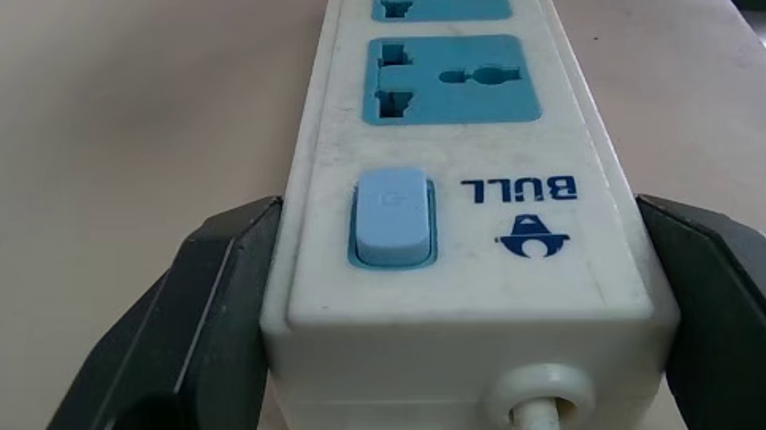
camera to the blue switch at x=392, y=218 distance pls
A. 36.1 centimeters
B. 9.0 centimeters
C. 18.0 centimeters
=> B. 9.0 centimeters
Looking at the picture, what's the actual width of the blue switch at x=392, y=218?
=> 1.1 centimeters
